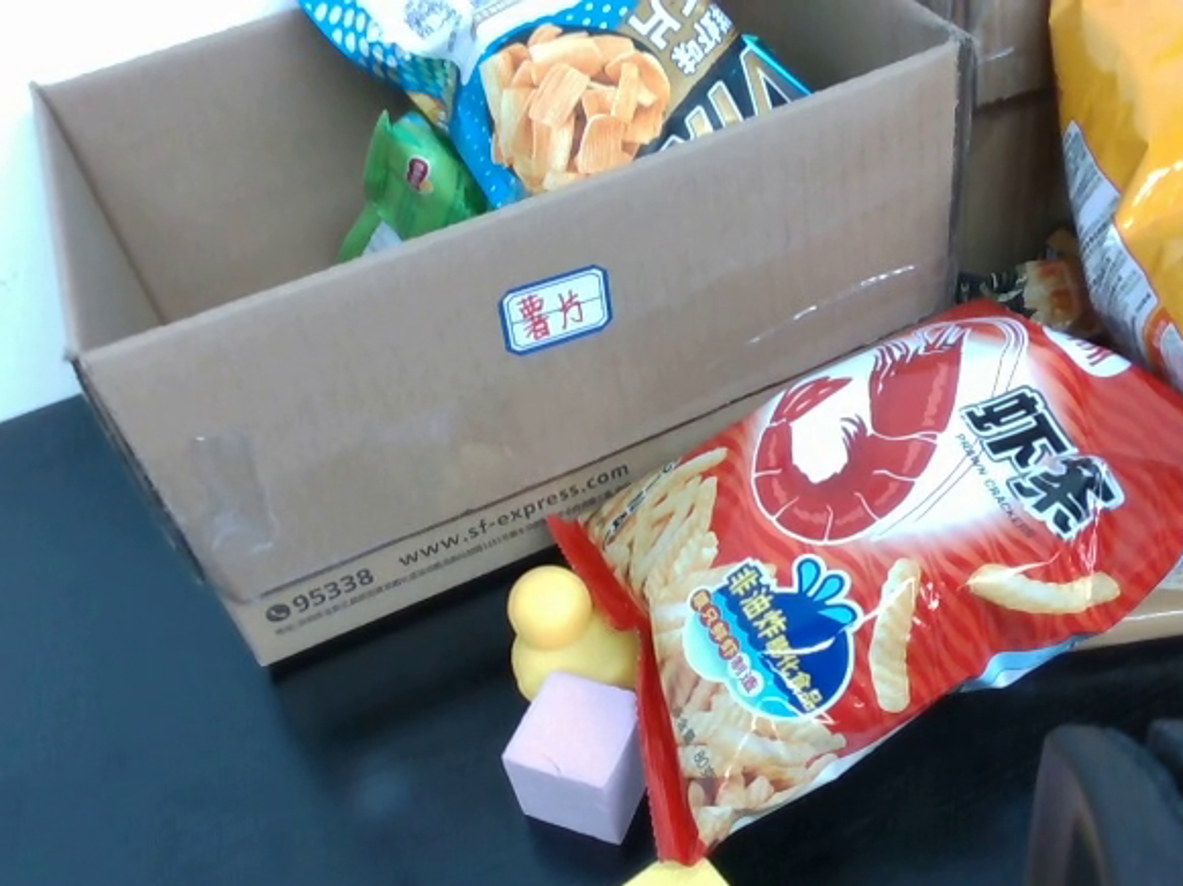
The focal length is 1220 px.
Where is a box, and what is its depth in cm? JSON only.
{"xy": [367, 430], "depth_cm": 41.5}
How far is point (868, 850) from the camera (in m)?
0.391
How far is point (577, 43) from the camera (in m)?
0.489
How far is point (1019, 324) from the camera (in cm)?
42.0
